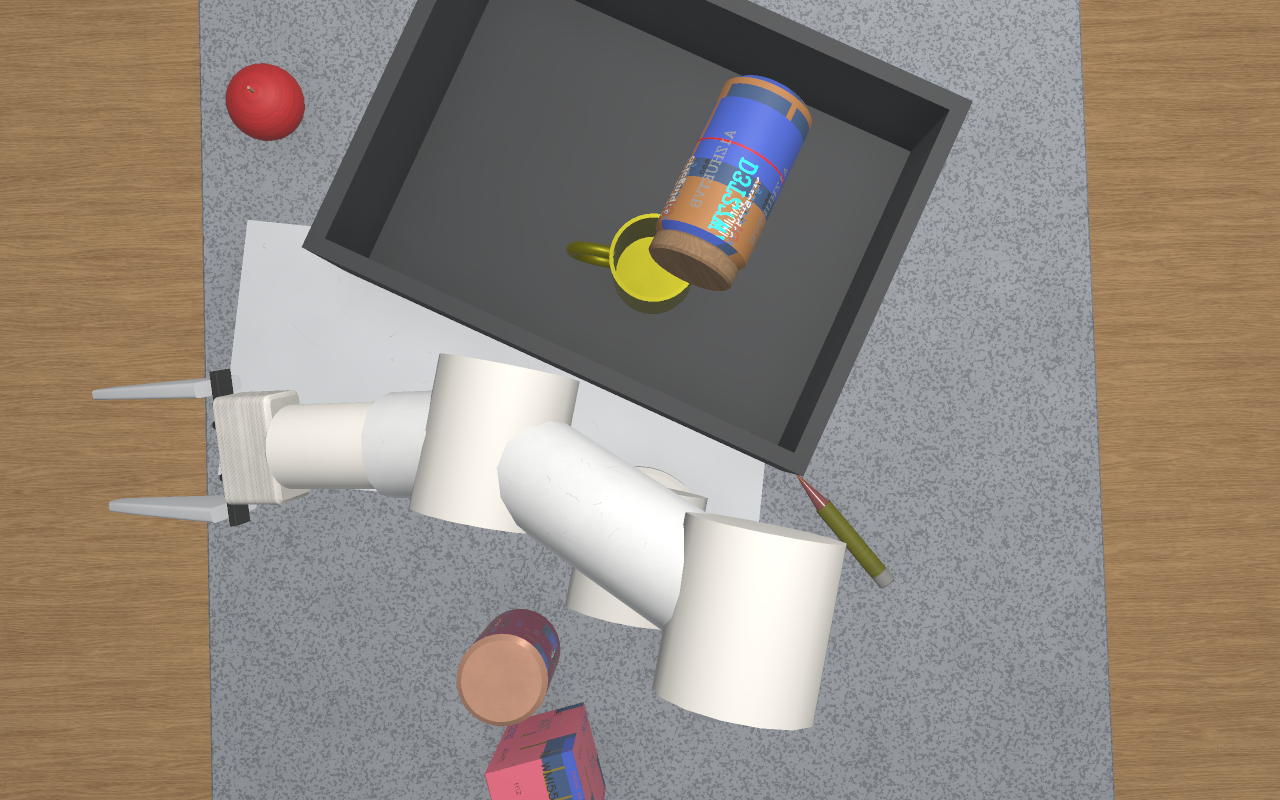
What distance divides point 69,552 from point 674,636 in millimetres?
1594

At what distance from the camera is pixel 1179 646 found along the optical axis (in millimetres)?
1784

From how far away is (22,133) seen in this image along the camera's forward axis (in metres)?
1.822

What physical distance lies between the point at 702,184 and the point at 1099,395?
1.267 m

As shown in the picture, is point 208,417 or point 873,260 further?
point 208,417

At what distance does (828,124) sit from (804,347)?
0.188 metres

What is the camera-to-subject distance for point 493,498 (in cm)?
59.3

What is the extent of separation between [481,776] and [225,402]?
399 mm

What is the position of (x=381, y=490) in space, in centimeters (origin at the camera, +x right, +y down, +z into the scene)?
(-15.2, 5.3, 64.2)

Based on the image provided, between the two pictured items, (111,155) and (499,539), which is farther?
(111,155)

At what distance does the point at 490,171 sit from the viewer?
0.912m

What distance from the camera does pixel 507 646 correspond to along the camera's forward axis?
2.563 feet

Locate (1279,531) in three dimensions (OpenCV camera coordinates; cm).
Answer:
(104.9, 21.6, 179.0)

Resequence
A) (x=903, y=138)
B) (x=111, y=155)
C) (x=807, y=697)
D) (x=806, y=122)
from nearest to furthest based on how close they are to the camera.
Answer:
(x=807, y=697)
(x=806, y=122)
(x=903, y=138)
(x=111, y=155)

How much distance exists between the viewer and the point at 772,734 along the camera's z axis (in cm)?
89.9

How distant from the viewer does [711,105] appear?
913 mm

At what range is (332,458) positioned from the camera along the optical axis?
2.115 feet

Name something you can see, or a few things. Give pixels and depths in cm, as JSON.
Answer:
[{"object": "mug", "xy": [635, 267], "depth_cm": 90.5}, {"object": "can", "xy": [509, 668], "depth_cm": 78.1}]
